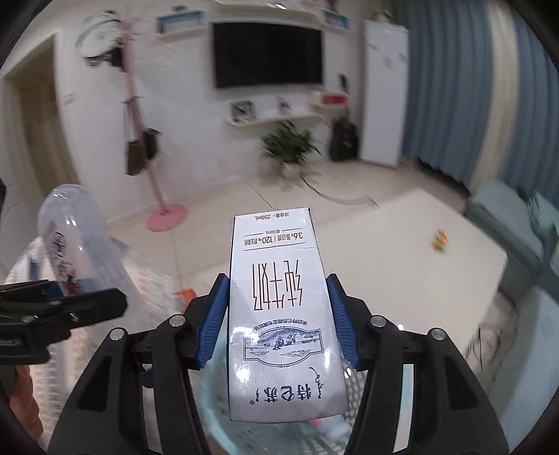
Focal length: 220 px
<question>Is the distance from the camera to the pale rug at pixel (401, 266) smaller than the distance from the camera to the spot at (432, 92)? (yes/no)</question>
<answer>Yes</answer>
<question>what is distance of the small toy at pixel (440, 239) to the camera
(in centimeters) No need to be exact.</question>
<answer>The small toy at pixel (440, 239) sits about 67 centimeters away.</answer>
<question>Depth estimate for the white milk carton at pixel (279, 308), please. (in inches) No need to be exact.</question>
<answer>About 4 inches from the camera.</answer>
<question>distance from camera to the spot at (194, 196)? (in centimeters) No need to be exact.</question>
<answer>Approximately 182 centimeters.</answer>
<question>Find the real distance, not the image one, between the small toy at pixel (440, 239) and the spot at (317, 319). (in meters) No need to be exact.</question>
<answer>They're about 0.83 meters apart.</answer>
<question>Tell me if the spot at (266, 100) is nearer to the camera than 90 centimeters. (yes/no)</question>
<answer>No</answer>
